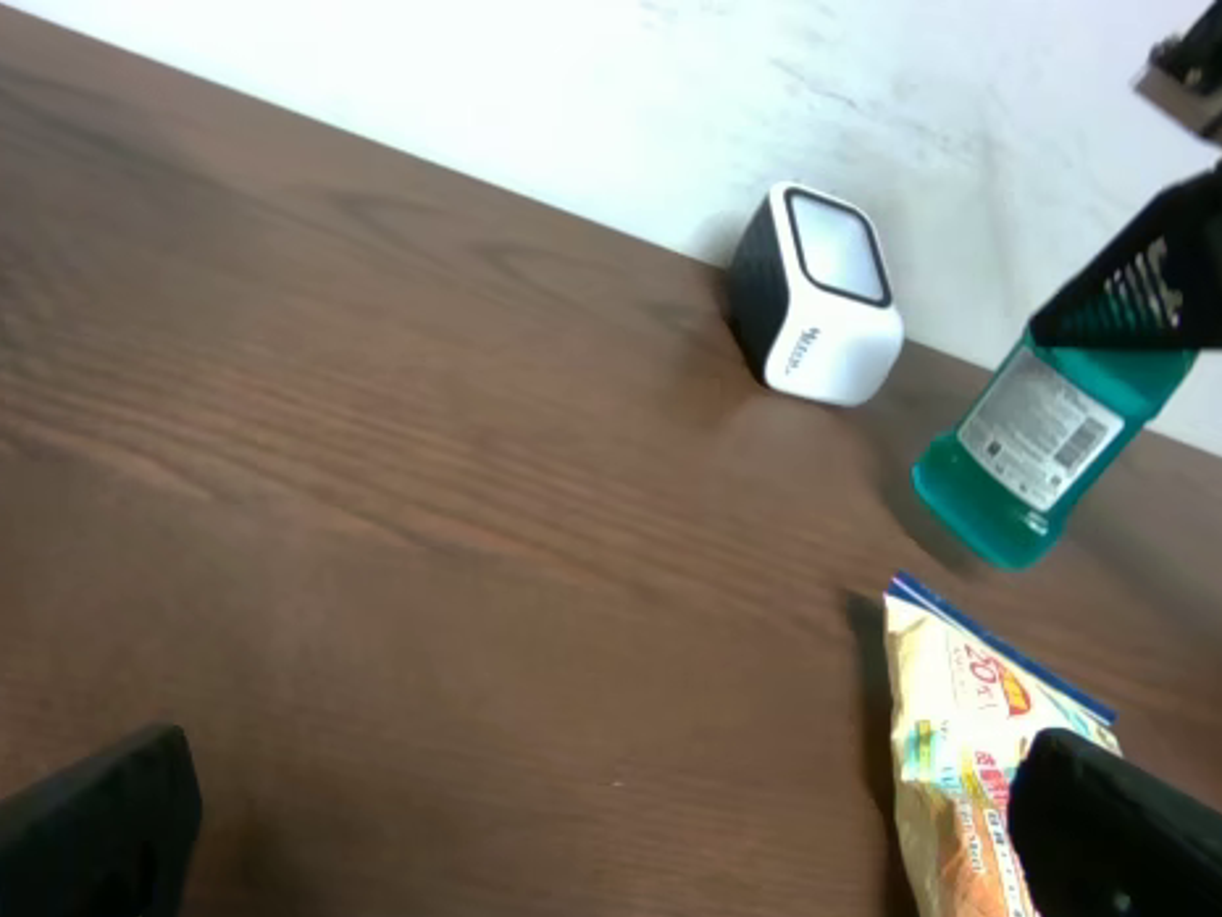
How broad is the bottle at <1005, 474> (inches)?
2.5 in.
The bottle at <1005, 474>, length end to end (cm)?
11.2 cm.
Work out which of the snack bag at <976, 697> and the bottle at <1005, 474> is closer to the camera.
The snack bag.
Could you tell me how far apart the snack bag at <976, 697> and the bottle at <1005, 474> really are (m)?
0.130 m.
